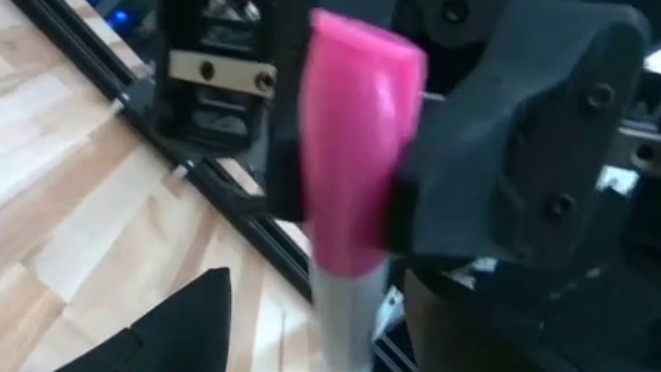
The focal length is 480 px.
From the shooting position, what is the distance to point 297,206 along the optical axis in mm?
67

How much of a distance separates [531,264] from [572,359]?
0.06m

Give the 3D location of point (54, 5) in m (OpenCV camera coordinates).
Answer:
(-0.334, -0.219, 0.554)

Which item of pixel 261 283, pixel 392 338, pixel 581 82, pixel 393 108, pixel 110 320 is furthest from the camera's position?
pixel 392 338

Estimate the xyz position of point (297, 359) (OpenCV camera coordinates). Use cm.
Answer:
(-3.9, 19.8, 53.9)

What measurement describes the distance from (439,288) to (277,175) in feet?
0.15

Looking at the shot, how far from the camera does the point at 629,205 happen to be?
0.14 meters

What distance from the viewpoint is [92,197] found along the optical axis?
0.41 m

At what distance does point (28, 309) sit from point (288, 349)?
310 mm

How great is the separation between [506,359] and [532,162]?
58 millimetres

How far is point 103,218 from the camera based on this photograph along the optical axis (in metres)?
0.41

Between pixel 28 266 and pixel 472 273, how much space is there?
98.80 inches

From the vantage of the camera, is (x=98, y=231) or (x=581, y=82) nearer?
(x=581, y=82)

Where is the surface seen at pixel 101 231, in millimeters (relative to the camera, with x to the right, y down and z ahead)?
(-197, 39, 392)

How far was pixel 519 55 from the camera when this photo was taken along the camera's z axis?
10.5cm

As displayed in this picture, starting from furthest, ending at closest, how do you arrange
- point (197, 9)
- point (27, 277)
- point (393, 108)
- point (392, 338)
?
point (392, 338)
point (27, 277)
point (197, 9)
point (393, 108)

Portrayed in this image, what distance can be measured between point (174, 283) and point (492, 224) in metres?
0.38

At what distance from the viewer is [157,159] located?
561mm

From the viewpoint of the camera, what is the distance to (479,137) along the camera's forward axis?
0.08m

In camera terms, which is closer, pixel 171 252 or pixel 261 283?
pixel 171 252

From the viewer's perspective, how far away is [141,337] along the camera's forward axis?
0.221ft

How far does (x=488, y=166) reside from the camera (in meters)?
0.09
